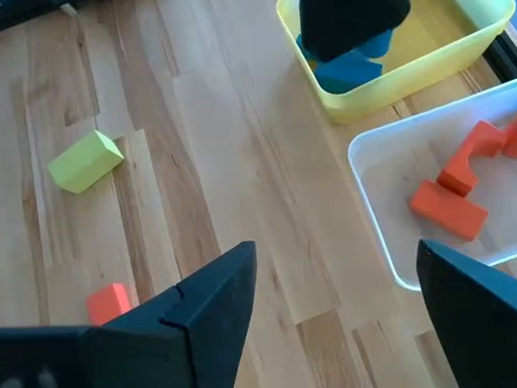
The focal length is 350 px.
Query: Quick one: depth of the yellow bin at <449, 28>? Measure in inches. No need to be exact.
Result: About 15 inches
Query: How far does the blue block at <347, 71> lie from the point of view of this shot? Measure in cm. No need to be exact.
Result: About 34 centimetres
